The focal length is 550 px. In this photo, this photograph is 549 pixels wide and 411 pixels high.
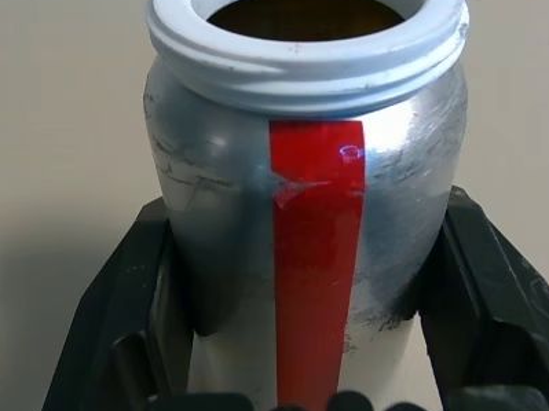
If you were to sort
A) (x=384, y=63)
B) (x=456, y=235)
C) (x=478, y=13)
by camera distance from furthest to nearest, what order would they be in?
(x=478, y=13) > (x=456, y=235) > (x=384, y=63)

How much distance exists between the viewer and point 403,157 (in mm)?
75

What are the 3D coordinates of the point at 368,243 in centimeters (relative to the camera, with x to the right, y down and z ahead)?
(1.4, 0.6, 8.2)

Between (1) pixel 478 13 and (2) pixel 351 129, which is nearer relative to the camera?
(2) pixel 351 129

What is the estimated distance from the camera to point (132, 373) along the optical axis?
0.082 metres

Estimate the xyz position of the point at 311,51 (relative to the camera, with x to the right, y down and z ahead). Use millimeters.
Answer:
(5, -19, 67)

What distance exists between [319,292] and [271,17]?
0.050 meters

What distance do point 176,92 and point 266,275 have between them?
31 millimetres

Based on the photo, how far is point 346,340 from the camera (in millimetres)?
97

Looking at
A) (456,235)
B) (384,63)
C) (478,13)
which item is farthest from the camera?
(478,13)

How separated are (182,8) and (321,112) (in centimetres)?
2.6

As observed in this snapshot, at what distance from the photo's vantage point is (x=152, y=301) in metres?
0.085

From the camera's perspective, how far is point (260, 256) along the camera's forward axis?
83 mm

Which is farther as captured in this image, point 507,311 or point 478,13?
point 478,13

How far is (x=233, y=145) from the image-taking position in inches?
2.89

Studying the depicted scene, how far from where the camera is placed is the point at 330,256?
82 millimetres

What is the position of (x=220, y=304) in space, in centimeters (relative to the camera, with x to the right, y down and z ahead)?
(-0.9, 1.7, 9.6)

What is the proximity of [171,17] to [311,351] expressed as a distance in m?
0.060

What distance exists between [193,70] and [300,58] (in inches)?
0.58

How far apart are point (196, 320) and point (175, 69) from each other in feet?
0.176

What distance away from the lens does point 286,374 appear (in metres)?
0.101

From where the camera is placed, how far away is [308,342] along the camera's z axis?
95 mm

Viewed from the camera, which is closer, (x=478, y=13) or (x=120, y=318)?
(x=120, y=318)
